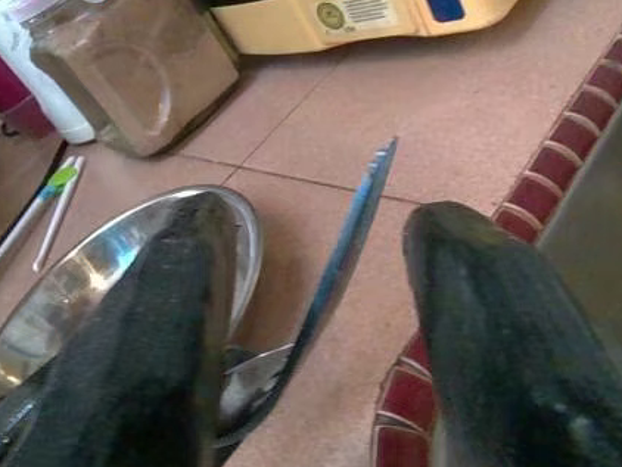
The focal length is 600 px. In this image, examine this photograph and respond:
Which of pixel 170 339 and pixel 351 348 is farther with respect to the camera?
pixel 351 348

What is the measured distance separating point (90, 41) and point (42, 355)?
0.201m

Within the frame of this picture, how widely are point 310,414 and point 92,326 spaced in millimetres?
165

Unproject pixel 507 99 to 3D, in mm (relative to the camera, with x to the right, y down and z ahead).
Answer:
(95, -65, 287)

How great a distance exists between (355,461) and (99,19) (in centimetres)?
31.1

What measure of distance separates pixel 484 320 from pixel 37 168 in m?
0.567

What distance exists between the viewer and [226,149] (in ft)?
1.285

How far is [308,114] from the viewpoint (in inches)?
14.54

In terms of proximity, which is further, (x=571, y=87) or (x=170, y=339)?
(x=571, y=87)

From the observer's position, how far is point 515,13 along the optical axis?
1.091 feet

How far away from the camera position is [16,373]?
0.931 feet

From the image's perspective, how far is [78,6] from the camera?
1.197 feet

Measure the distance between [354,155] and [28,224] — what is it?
28.6cm

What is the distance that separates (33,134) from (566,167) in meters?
0.552

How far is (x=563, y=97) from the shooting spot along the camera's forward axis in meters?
0.270

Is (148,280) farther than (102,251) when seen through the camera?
No

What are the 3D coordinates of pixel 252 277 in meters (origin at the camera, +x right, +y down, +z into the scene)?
(-0.025, 0.018, 0.252)

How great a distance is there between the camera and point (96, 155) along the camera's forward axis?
0.503 metres

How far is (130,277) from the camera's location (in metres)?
0.073

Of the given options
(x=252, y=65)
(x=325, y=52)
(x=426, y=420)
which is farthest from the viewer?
(x=252, y=65)

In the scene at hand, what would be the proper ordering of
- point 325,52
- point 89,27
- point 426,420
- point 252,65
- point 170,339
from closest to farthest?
point 170,339
point 426,420
point 89,27
point 325,52
point 252,65

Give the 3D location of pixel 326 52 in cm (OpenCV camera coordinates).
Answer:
(1.1, -13.1, 41.7)

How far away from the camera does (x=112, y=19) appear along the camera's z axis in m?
0.368
